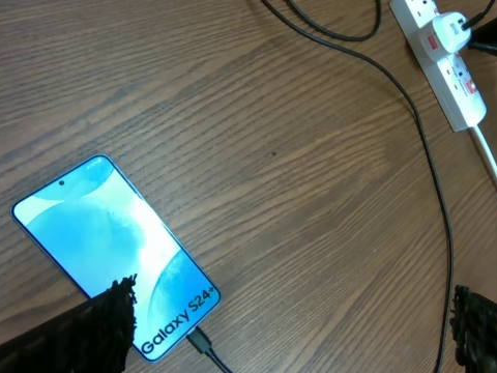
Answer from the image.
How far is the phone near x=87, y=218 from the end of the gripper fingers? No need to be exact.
22 cm.

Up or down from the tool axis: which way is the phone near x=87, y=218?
Down.

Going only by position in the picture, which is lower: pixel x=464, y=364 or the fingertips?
Pixel x=464, y=364.

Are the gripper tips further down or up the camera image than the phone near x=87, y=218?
Down.

